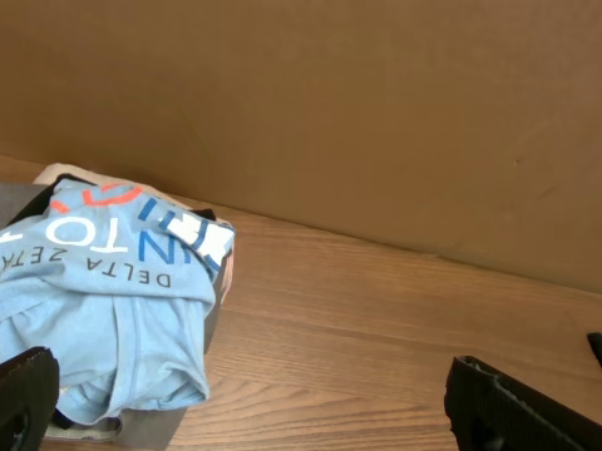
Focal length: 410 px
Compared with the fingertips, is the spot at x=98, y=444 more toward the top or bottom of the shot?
The spot at x=98, y=444 is closer to the bottom edge than the fingertips.

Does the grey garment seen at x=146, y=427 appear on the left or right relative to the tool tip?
Should be left.

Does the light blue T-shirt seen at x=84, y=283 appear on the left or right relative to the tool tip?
Should be left.

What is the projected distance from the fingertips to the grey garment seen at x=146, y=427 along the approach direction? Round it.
21cm in the pointing direction.

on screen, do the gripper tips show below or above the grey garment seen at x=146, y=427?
The gripper tips appear above the grey garment seen at x=146, y=427 in the photo.

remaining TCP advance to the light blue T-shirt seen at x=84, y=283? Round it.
That'd be 20cm.

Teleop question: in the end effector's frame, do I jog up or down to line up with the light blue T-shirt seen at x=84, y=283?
It's down in the gripper's frame.

